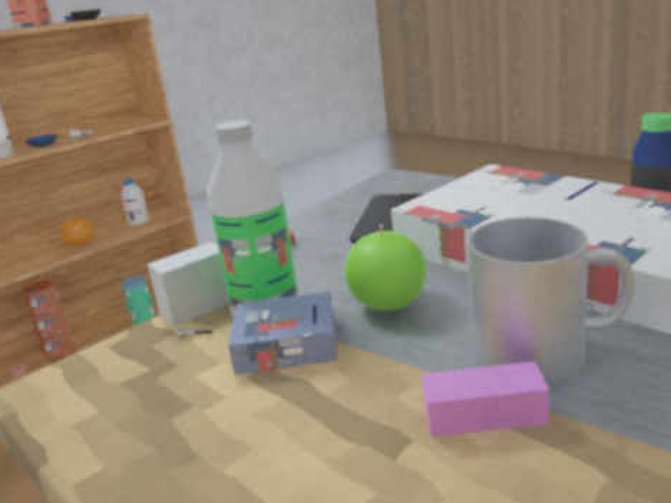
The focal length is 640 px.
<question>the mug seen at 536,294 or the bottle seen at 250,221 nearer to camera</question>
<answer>the mug</answer>
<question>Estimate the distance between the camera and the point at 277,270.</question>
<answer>58.5 centimeters</answer>
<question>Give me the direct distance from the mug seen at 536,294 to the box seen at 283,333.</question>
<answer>20.5 centimeters</answer>
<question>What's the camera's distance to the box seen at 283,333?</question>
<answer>52.5 centimeters</answer>
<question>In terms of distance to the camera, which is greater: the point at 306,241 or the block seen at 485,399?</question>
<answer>the point at 306,241</answer>
